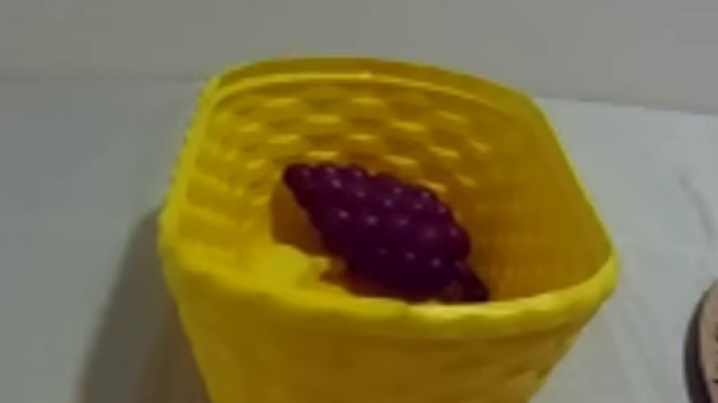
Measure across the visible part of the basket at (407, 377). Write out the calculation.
Physical span ≈ 17.1 cm
Edges: (166, 196), (578, 330)
Span in pixels = √((578 − 166)² + (330 − 196)²) = 433 px
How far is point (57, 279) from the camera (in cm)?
46.2
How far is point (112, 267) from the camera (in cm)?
46.7
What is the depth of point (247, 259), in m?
0.452
